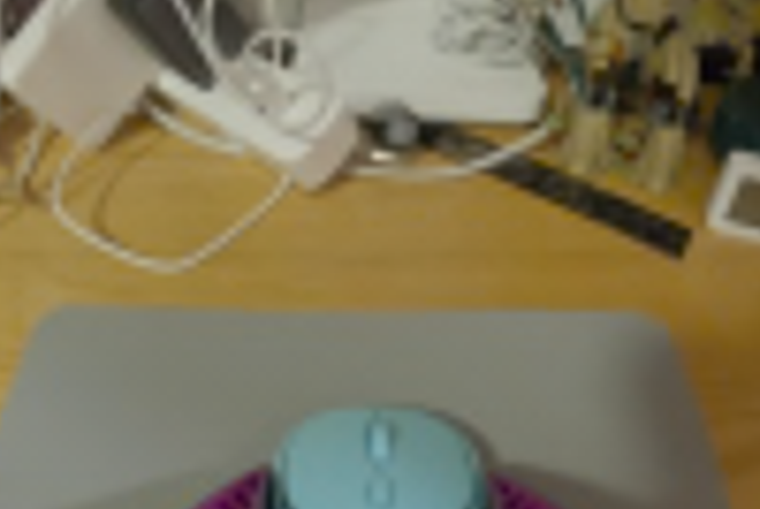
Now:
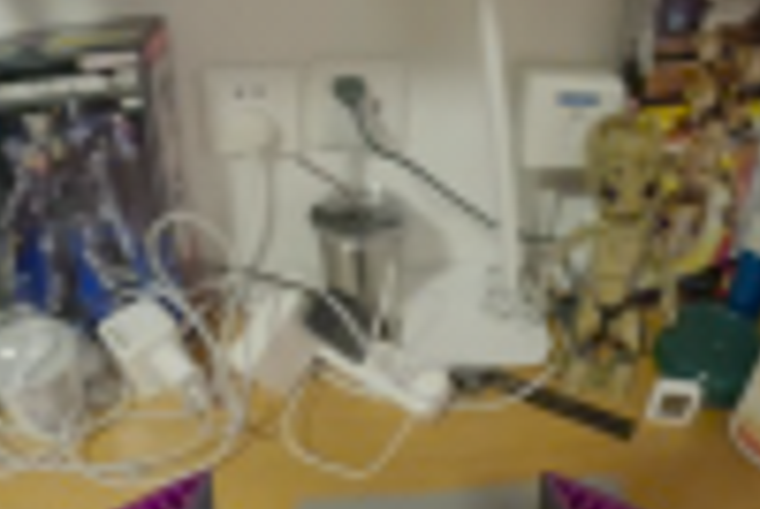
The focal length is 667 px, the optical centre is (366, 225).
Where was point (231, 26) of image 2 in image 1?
out of view
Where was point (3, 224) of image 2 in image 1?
out of view
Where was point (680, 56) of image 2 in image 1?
out of view
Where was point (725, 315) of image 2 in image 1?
out of view
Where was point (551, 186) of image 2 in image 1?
out of view
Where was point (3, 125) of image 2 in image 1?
out of view
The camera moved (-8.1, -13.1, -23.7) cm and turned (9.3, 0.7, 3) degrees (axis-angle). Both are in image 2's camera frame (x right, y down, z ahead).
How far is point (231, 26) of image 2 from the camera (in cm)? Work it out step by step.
In image 1: out of view, so can't triangulate
Estimated depth ≈ 55.8 cm
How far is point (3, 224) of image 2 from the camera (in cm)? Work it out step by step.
In image 1: out of view, so can't triangulate
Estimated depth ≈ 55.4 cm
